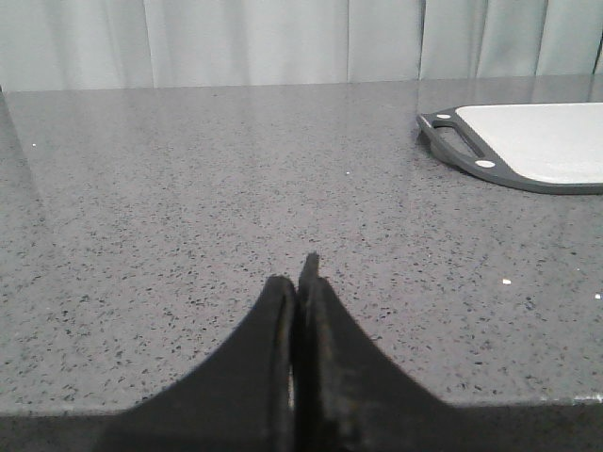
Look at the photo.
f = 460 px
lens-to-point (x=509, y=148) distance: 43 cm.
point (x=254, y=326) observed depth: 9 cm.
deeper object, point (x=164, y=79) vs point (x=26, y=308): Point (x=164, y=79).
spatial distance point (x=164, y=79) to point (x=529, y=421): 71 cm.
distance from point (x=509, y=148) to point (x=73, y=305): 38 cm.
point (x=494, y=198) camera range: 35 cm.
